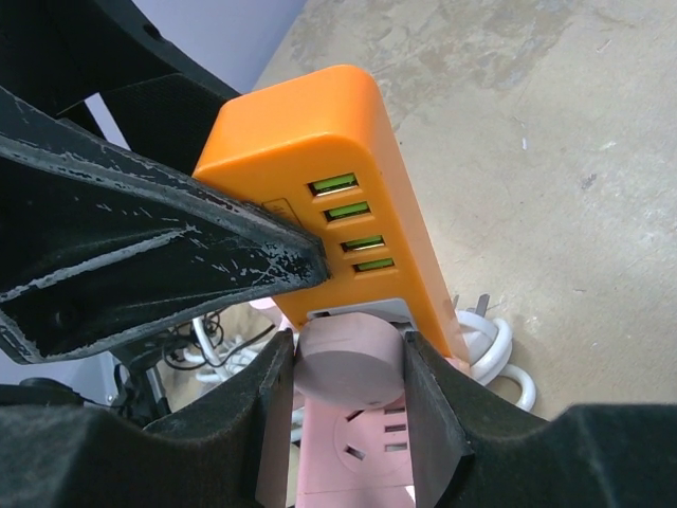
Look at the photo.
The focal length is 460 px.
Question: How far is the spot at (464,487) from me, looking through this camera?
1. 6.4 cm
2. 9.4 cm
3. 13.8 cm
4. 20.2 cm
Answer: 1.

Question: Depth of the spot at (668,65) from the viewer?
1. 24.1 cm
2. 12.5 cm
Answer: 1.

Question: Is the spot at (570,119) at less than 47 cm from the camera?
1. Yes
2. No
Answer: 1.

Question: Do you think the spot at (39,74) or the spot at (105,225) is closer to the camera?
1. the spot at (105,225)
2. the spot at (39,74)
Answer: 1.

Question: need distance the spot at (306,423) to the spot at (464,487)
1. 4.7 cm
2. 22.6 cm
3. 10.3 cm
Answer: 3.

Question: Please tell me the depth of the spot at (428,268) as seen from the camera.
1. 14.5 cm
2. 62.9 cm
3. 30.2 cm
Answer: 1.

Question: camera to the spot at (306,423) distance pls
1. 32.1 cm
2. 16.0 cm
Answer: 2.

